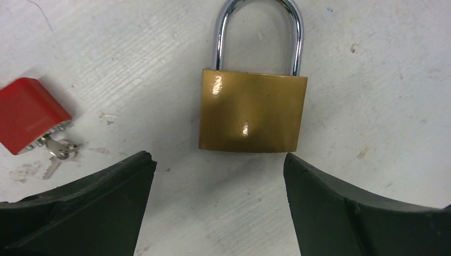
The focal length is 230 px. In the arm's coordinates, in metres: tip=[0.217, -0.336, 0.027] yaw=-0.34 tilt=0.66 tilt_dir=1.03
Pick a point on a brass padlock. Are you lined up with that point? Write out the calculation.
Brass padlock: pixel (252, 102)
Where the gripper would land, going straight down: (214, 149)
Error right in the image: about 0.022 m
Error up in the image: about 0.036 m
Image right, in the arm's axes = (cos(yaw), sin(yaw)) = (cos(-0.34), sin(-0.34)) = (0.943, -0.333)
Image up, in the arm's axes = (-sin(yaw), cos(yaw)) = (0.333, 0.943)
Move = error right * image right + error up * image up = 0.022 * (0.943, -0.333) + 0.036 * (0.333, 0.943) = (0.033, 0.027) m
New position = tip + move = (0.217, -0.336) + (0.033, 0.027) = (0.250, -0.309) m
Length of the move = sqrt(0.033^2 + 0.027^2) = 0.043 m
Lined up (within 0.02 m)? 0.043 >= 0.02, so no
